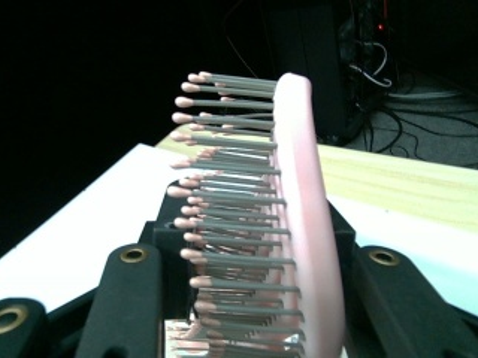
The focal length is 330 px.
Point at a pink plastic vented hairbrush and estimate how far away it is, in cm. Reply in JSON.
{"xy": [254, 218], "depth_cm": 7.7}
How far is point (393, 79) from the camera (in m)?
1.42
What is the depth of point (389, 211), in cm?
28.8
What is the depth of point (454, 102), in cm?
132.5
